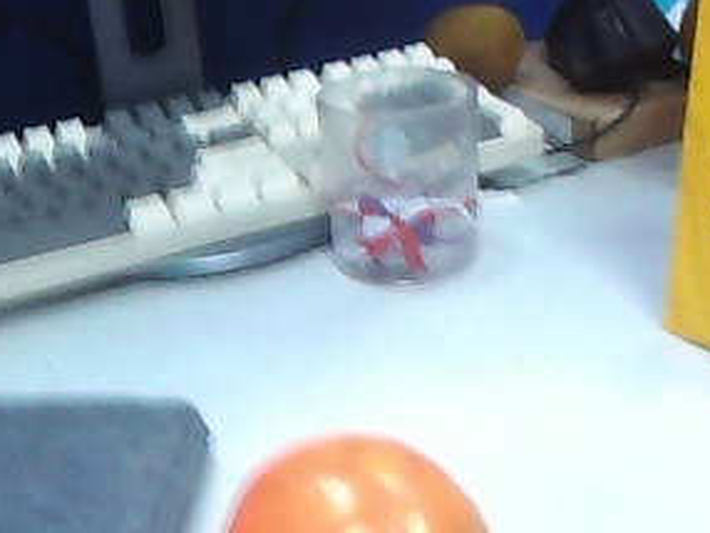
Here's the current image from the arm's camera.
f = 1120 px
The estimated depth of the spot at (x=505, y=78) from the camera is 758 millimetres.
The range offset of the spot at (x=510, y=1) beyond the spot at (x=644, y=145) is 124 millimetres.
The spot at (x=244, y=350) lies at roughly 518 millimetres from the camera.
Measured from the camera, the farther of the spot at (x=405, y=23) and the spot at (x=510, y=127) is the spot at (x=405, y=23).
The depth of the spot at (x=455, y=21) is 753 millimetres.
